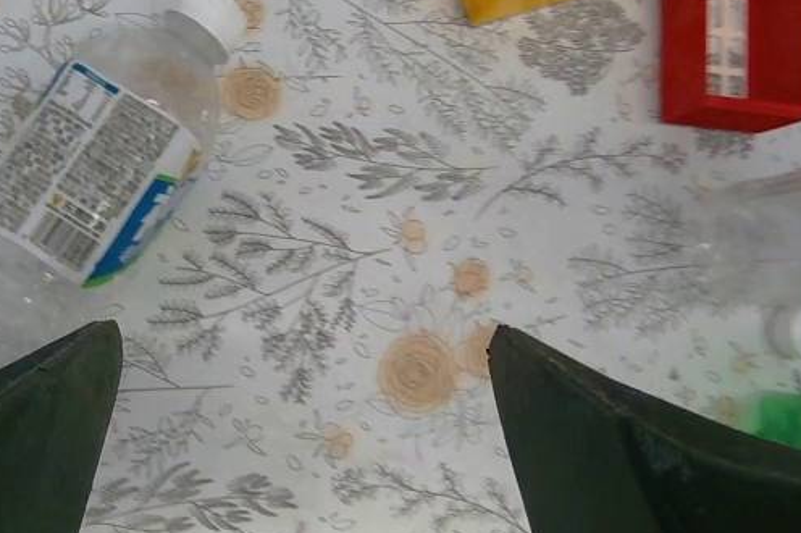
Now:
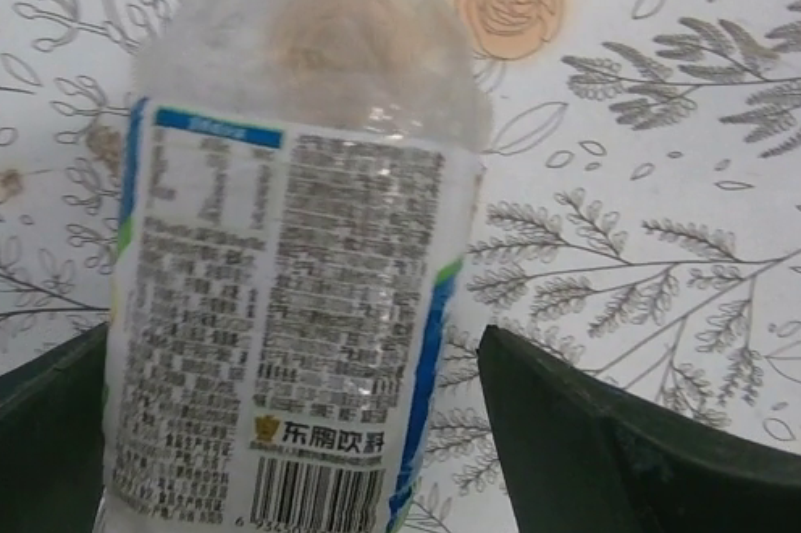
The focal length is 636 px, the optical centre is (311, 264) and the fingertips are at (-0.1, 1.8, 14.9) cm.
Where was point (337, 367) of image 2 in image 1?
[99, 186]
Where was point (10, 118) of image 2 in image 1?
out of view
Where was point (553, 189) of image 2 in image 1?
[258, 189]
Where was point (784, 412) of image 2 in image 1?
[365, 340]
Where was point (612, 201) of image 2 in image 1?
[288, 202]
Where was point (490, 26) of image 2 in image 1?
[240, 101]
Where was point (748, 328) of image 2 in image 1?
[351, 288]
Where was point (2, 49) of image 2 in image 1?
out of view
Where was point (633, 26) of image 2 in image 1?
[310, 119]
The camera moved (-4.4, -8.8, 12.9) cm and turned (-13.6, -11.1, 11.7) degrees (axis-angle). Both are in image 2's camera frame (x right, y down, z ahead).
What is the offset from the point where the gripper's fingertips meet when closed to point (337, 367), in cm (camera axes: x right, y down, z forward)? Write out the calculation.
Same point in image 1: (99, 186)
Lens distortion: small
With the camera's turn undone = (99, 186) rotated by (13.6, 11.1, -11.7) degrees = (195, 67)
Shift in y = 67 - 367 = -300 px
Pixels from centre = 67 - 264 = -197 px
Depth = (focal length * move down - pixels from centre * move ahead) / shift = (636 * (-8.8) - (-197) * 12.9) / (-300) = (-5596.8 - (-2541.3)) / (-300) = -3055.5 / (-300) = 10.2 cm
Right of the camera = (x - centre x) * depth / focal length = (337 - 311) * 10.2 / 636 = 0.4 cm
Down from the camera = (y - centre y) * depth / focal length = (367 - 264) * 10.2 / 636 = 1.7 cm
From the fingertips = (right, down, depth) - fingertips = (0.4, 1.7, 10.2) - (-0.1, 1.8, 14.9) = (0.5, -0.1, -4.7) cm
Would closing now pinch that exact spot? no
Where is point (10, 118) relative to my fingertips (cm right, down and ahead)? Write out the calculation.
Same point in image 1: out of view, so can't triangulate
Estimated depth ~ 16.0 cm
Right of the camera = (x - centre x) * depth / focal length = (10 - 311) * 16.0 / 636 = -7.6 cm
Down from the camera = (y - centre y) * depth / focal length = (118 - 264) * 16.0 / 636 = -3.7 cm
From the fingertips = (right, down, depth) - fingertips = (-7.6, -3.7, 16.0) - (-0.1, 1.8, 14.9) = (-7.5, -5.5, 1.1) cm
Would closing now pinch that exact spot? no
